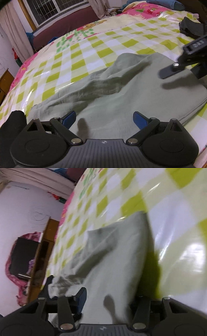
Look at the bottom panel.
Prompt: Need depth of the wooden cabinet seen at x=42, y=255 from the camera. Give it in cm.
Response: 150.8 cm.

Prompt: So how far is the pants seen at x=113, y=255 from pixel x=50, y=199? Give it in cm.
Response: 266.7 cm.

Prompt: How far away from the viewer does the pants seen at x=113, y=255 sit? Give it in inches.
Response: 6.3 in.

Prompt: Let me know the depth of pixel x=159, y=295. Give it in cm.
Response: 10.1 cm.

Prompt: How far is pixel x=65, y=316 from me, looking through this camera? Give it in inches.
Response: 2.4 in.

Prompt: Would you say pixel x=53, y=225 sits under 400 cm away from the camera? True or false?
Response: True.

